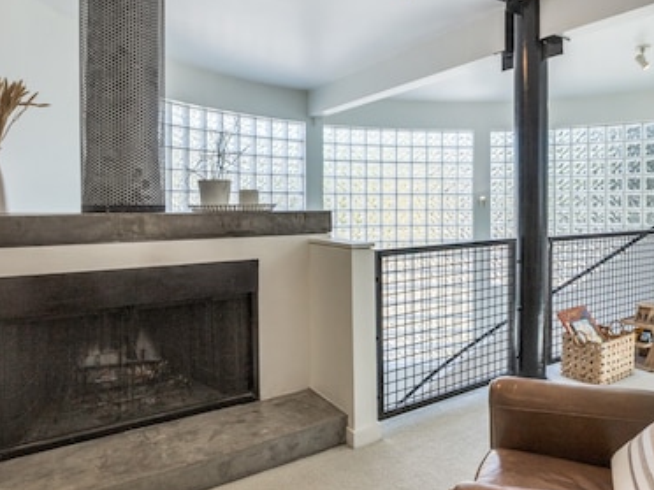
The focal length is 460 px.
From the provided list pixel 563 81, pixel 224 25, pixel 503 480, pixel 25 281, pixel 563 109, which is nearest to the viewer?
pixel 503 480

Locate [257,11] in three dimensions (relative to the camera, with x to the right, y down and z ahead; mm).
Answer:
(-442, -1570, 3090)

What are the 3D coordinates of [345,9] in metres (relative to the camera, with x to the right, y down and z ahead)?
(0.14, -1.58, 3.01)

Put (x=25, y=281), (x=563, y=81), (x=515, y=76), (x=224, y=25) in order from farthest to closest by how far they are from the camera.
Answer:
(x=563, y=81)
(x=224, y=25)
(x=515, y=76)
(x=25, y=281)

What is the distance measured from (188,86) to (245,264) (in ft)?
8.66

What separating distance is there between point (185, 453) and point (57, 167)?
2.13 meters

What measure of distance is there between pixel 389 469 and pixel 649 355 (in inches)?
88.5

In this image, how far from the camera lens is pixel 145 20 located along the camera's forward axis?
233cm

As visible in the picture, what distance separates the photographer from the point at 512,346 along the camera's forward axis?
118 inches

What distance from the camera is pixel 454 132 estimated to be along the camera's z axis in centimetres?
612

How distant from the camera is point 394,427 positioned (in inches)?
100

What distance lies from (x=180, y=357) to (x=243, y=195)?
2.86 feet

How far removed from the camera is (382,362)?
260cm

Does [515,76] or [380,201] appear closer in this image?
[515,76]

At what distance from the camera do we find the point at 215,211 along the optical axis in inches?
97.7

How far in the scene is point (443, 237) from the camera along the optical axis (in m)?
6.38

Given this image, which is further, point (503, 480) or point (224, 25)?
point (224, 25)

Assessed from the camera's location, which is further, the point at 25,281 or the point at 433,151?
the point at 433,151

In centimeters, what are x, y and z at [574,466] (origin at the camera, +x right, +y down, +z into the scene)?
(74, 66, 135)

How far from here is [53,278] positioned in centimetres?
213

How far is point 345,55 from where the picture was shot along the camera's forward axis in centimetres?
398

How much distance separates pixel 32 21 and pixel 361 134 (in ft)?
12.0

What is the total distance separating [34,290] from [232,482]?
1.15m
